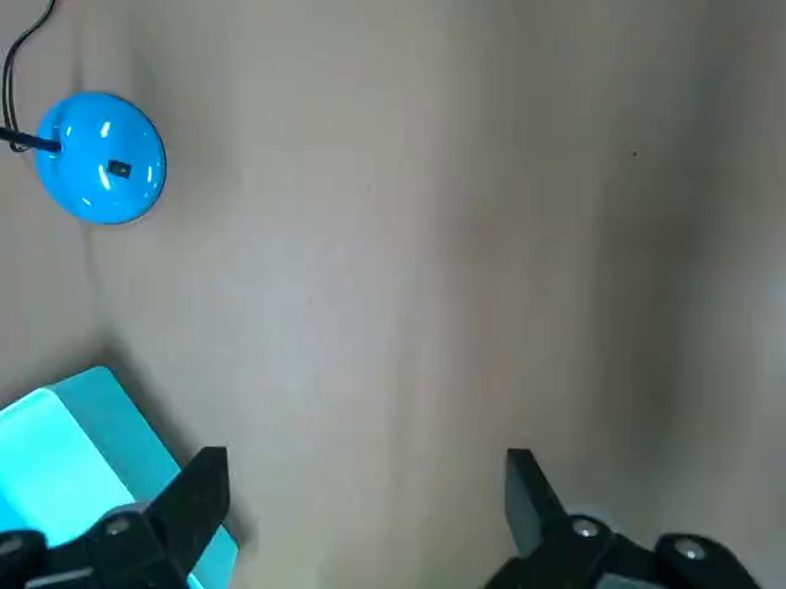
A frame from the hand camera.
Do you need to move left to be aligned with the screw at pixel (685,546)? Yes or no? Answer: no
Quick one: depth of the screw at pixel (685,546) (centimeters)? Answer in a sentence. Answer: The distance between the lens and the screw at pixel (685,546) is 9.0 centimeters.
